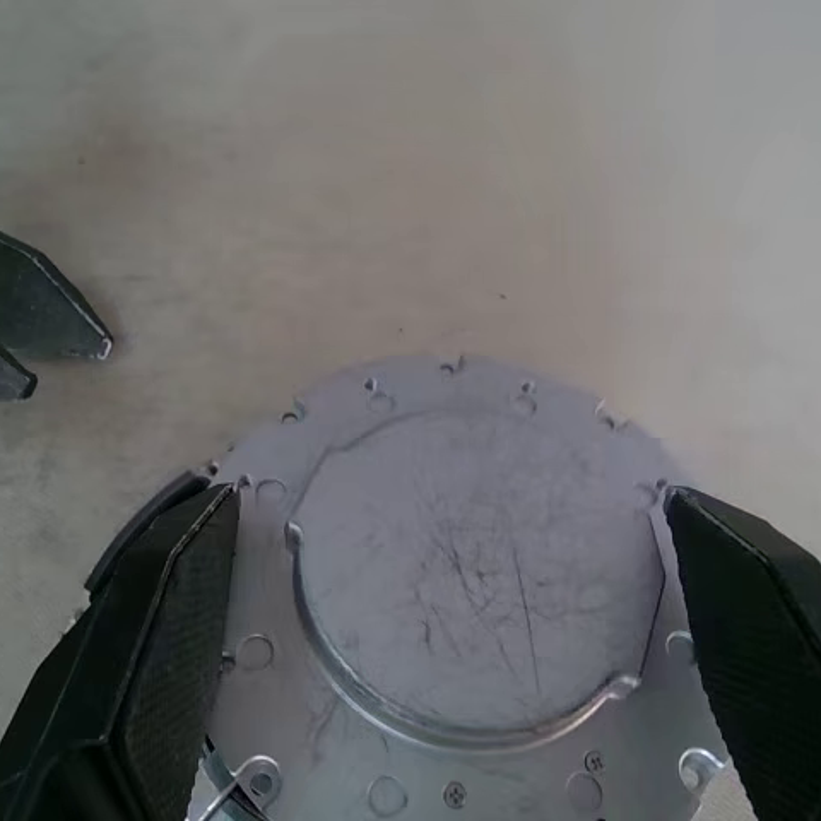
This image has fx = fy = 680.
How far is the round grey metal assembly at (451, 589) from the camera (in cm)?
9.9
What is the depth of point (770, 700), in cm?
7.2
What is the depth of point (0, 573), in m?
0.141
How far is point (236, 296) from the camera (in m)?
0.185
